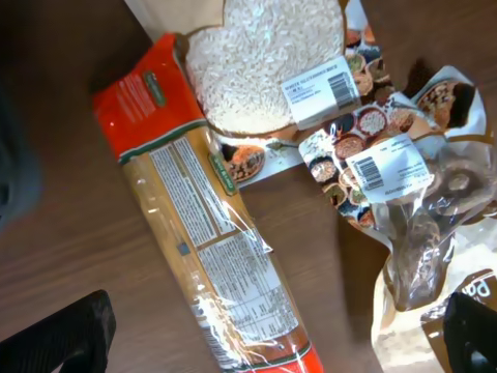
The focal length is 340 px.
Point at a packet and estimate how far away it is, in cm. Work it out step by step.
Location: (218, 254)
Edges: (159, 242), (242, 203)
Apparent size = √((242 - 159)² + (242 - 203)²) = 92 px
True size ≈ 7.0 cm
Distance from the camera = focal length × true size / apparent size = 340 × 7.0 / 92 = 25.9 cm
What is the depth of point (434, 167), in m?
0.231
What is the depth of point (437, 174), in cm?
23.2
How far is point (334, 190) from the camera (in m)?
0.242
